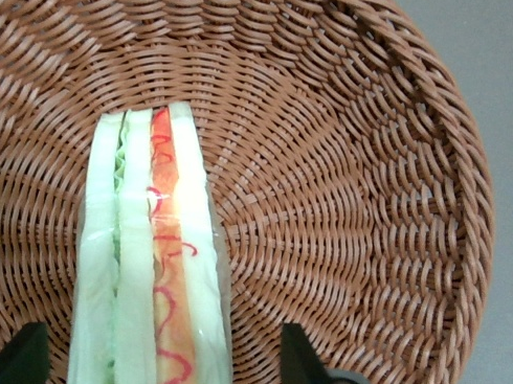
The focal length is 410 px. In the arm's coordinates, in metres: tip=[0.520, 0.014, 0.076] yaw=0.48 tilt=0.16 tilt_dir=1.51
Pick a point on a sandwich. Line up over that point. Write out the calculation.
Sandwich: pixel (152, 279)
Where the gripper would land: (167, 330)
Gap right in the image ~ -0.004 m
Gap up in the image ~ 0.026 m
Image right, in the arm's axes = (cos(yaw), sin(yaw)) = (cos(0.48), sin(0.48)) = (0.887, 0.462)
Image up, in the arm's axes = (-sin(yaw), cos(yaw)) = (-0.462, 0.887)
Move = gap right * image right + gap up * image up = -0.004 * (0.887, 0.462) + 0.026 * (-0.462, 0.887) = (-0.016, 0.021) m
Goal = tip + move = (0.520, 0.014) + (-0.016, 0.021) = (0.504, 0.035) m
Distance to move = sqrt((-0.016)**2 + 0.021**2) = 0.026 m
Lined up before moving (within 0.02 m)? 0.026 >= 0.02, so no
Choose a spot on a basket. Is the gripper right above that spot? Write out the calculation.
Basket: pixel (362, 154)
Where the gripper would land: (167, 330)
Gap right in the image ~ 0.113 m
Gap up in the image ~ 0.075 m
Image right, in the arm's axes = (cos(yaw), sin(yaw)) = (cos(0.48), sin(0.48)) = (0.887, 0.462)
Image up, in the arm's axes = (-sin(yaw), cos(yaw)) = (-0.462, 0.887)
Move = gap right * image right + gap up * image up = 0.113 * (0.887, 0.462) + 0.075 * (-0.462, 0.887) = (0.066, 0.119) m
Goal = tip + move = (0.520, 0.014) + (0.066, 0.119) = (0.586, 0.133) m
Distance to move = sqrt(0.066**2 + 0.119**2) = 0.136 m
Lined up (within 0.02 m)? 0.136 >= 0.02, so no
